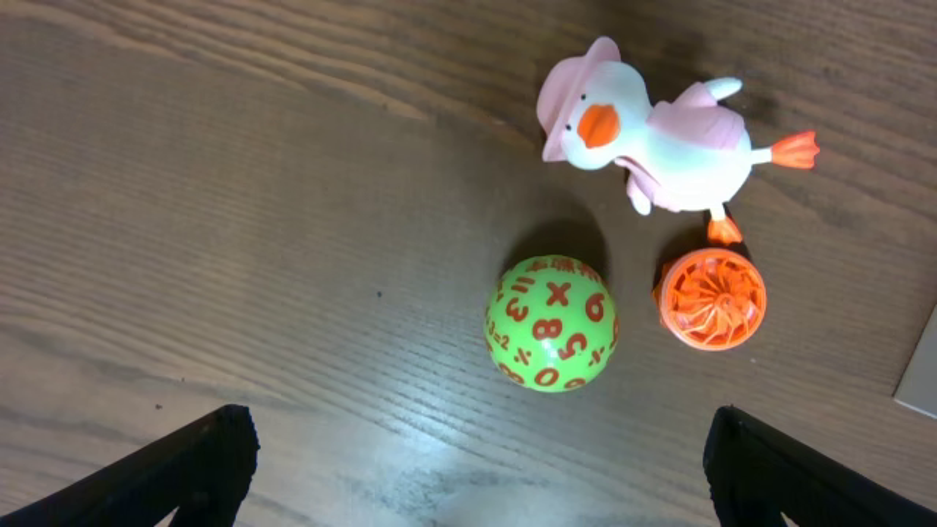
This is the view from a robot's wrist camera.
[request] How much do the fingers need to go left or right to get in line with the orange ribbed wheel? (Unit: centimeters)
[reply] right by 12.1
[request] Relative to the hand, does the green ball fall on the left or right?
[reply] right
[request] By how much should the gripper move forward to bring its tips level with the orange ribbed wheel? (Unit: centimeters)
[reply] 13.4
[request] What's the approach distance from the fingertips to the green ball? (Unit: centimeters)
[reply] 10.4
